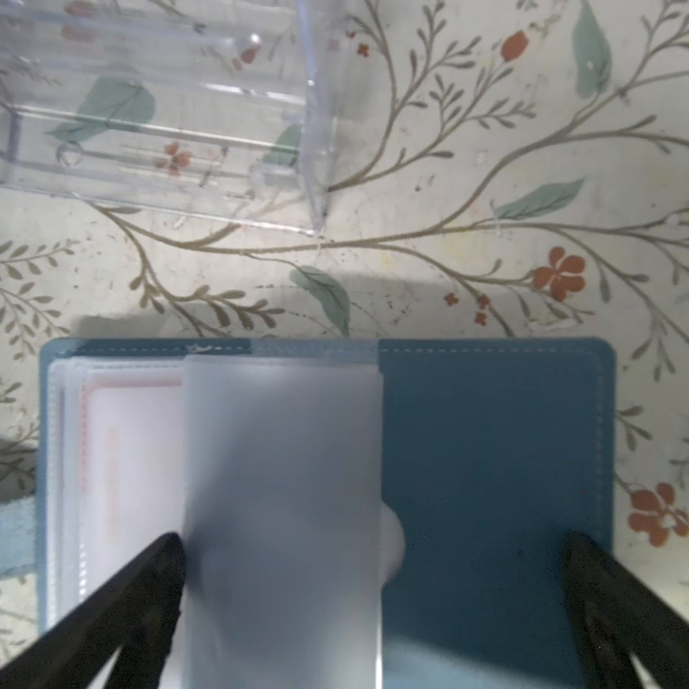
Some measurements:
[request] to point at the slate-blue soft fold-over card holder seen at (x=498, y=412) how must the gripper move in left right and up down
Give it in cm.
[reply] 3.5 to the right, 2.1 up
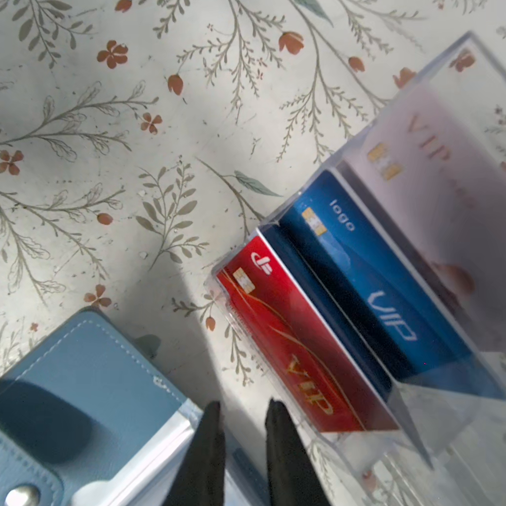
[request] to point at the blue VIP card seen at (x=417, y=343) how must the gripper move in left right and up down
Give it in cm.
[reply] 6.1 to the right, 0.2 up
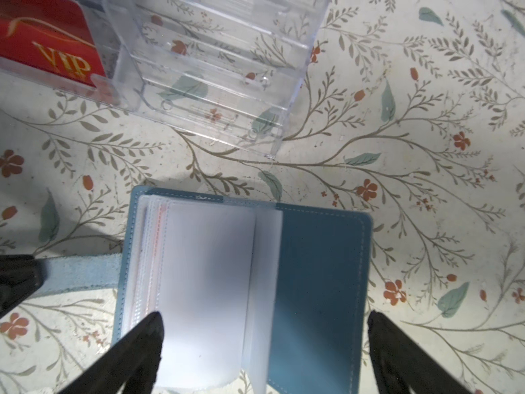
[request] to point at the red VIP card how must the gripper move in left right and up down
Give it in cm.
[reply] 12.2 to the left, 10.7 up
